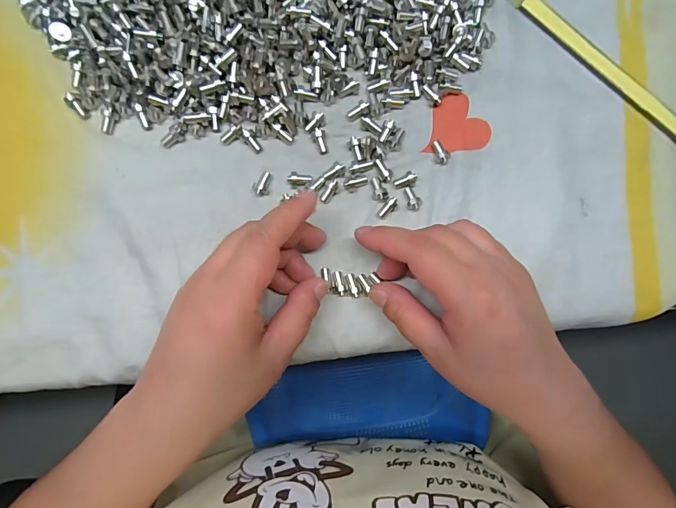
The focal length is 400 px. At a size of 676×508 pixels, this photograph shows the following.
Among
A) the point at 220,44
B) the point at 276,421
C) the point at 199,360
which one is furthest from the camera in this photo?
the point at 276,421

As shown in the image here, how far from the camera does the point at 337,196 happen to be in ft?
0.880

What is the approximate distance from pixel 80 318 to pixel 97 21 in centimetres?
18.3

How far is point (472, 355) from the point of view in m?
0.202

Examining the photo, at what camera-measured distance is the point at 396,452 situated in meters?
0.273

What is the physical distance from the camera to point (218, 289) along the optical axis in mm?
196

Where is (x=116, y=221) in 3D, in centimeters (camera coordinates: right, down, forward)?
(-13.8, -1.9, 26.7)

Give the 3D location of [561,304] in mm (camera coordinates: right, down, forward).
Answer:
(152, 34, 256)

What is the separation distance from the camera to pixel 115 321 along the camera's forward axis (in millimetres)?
266

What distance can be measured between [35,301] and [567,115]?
368mm

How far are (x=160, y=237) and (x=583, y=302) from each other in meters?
0.283

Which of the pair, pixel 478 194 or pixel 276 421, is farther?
pixel 276 421

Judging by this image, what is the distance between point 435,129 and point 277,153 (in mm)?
107

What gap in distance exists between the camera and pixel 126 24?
263mm

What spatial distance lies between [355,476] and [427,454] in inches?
2.23

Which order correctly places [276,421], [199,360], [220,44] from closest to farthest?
[199,360]
[220,44]
[276,421]

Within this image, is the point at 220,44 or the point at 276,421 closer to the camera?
the point at 220,44

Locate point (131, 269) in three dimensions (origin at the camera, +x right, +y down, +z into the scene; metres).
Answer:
(-0.129, 0.011, 0.266)

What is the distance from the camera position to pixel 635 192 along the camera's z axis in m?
0.261

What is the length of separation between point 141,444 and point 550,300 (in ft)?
0.835

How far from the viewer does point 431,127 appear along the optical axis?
269 mm

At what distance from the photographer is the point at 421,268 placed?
20.7cm

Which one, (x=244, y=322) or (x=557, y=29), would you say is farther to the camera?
(x=557, y=29)
